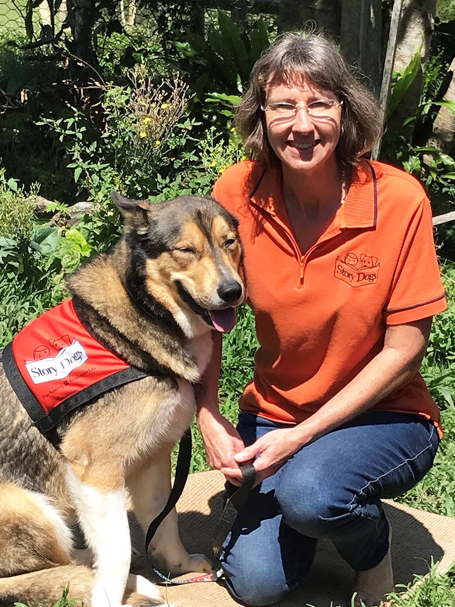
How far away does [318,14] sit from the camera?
6.53 metres

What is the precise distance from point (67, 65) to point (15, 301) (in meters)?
3.66

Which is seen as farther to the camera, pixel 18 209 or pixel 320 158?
pixel 18 209

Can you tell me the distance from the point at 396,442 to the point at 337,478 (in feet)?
1.04

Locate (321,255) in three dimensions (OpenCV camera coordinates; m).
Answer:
(0.37, -0.19, 2.89)

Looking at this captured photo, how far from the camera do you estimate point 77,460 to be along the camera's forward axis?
9.00 feet

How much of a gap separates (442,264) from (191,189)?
2434 millimetres

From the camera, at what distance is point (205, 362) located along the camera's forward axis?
298cm

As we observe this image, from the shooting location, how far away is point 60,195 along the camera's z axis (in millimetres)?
7090

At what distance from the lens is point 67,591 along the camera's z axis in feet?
8.69

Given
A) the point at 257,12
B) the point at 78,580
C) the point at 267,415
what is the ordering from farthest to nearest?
the point at 257,12
the point at 267,415
the point at 78,580

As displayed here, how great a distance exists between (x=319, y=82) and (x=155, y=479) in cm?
176

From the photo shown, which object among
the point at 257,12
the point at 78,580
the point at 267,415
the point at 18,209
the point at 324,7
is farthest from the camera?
the point at 257,12

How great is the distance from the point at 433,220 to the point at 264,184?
10.9 ft

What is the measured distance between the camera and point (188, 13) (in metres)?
7.79

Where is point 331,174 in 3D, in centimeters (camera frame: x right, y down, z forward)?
(42, -52, 298)

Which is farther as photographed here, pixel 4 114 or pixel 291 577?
pixel 4 114

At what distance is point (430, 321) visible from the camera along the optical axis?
113 inches

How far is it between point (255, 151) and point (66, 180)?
4497 mm

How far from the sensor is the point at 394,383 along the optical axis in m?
2.80

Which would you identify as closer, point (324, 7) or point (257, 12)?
point (324, 7)

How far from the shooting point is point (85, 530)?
2762 millimetres

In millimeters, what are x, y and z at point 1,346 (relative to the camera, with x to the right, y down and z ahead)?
(-1365, 259, 4445)
